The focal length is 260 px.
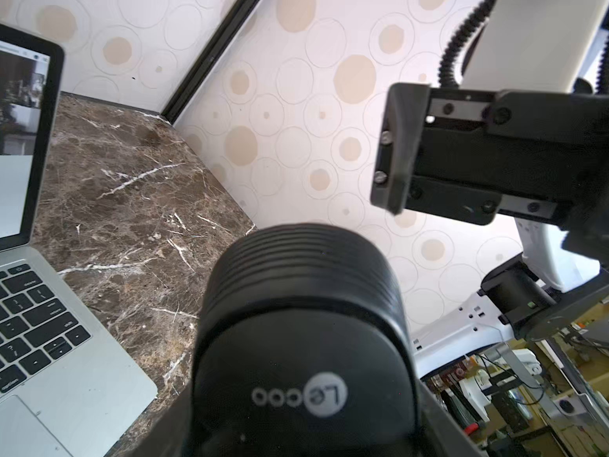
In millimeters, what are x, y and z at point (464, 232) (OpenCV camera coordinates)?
(416, 10, 684)

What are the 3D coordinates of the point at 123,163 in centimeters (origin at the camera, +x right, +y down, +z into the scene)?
(-34.1, -11.4, 49.4)

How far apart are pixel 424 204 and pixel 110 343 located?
347 millimetres

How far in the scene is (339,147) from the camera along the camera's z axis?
0.71m

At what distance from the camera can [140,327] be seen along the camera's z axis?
1.111ft

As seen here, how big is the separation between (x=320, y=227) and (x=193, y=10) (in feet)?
2.45

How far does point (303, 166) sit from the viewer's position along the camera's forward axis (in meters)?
0.74

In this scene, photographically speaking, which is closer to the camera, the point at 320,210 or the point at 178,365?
the point at 178,365

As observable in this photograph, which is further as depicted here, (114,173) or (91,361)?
(114,173)

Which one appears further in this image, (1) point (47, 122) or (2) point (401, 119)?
(1) point (47, 122)

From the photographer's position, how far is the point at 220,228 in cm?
59.8

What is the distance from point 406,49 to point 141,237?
2.241ft

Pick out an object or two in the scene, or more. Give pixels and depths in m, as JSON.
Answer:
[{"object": "mouse", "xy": [306, 339], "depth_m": 0.057}]

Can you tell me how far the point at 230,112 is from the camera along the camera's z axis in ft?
2.48

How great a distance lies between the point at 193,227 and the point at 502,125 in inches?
20.32

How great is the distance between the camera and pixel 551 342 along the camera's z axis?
595 mm

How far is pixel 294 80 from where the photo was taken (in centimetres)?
69.8

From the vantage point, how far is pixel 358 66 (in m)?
0.66
